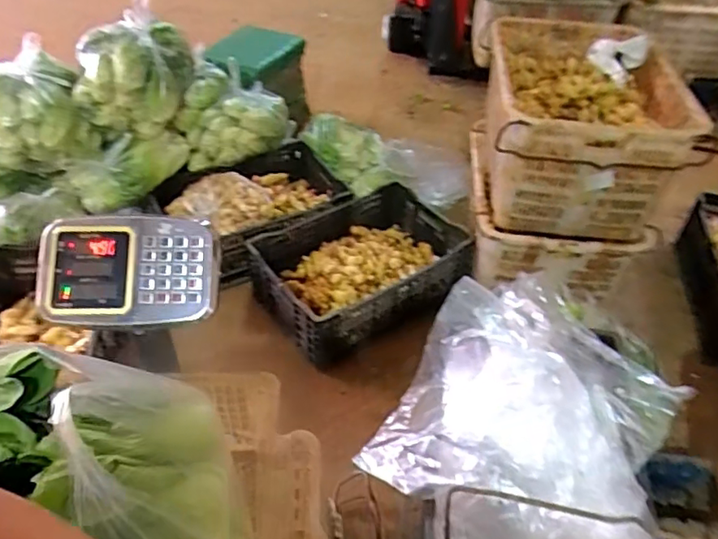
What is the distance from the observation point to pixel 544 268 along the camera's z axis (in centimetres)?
157.2

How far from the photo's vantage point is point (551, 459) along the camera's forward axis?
0.963 meters

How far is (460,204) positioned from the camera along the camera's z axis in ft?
6.996

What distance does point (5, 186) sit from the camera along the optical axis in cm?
167.7

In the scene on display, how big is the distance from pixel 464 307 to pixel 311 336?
0.545 metres

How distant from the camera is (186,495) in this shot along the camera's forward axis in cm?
53.5

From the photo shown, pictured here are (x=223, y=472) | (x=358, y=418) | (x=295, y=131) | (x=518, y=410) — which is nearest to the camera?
(x=223, y=472)

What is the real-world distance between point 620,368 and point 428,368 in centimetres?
40.5

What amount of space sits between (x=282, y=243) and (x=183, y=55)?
2.242ft

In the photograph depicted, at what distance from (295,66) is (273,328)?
1320 millimetres

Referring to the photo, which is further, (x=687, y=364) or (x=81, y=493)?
(x=687, y=364)

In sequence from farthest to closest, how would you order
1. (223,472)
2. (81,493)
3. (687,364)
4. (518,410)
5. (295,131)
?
(295,131) > (687,364) > (518,410) > (223,472) > (81,493)

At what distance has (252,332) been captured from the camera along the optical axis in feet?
5.842

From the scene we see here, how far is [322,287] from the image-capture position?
5.552 feet

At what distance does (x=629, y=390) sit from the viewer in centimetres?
112.8

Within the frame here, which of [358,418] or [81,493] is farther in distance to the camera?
[358,418]

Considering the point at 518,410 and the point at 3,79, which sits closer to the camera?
the point at 518,410

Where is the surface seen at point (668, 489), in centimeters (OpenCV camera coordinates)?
(71.0, 50.4, 129.3)

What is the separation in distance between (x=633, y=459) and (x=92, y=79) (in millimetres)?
1710

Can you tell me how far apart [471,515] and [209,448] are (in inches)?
22.76

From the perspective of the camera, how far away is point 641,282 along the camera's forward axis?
74.06 inches

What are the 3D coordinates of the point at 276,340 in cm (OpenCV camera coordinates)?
(-25.8, 22.2, 176.4)

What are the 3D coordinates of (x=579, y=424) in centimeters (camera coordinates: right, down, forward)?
(39.2, 27.6, 100.1)
